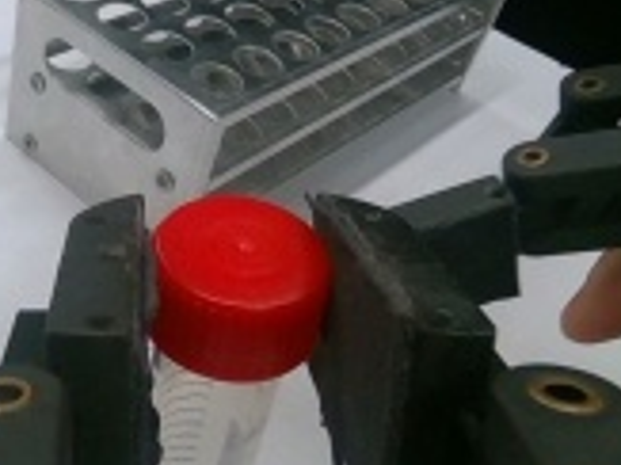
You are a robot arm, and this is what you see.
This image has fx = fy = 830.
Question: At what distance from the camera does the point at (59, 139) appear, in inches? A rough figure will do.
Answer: 13

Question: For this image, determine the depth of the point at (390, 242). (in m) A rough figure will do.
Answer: 0.09

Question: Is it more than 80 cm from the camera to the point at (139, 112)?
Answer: No.

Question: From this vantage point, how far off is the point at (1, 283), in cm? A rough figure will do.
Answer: 28

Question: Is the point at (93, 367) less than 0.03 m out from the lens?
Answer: No.

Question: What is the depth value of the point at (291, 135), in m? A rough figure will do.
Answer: 0.33

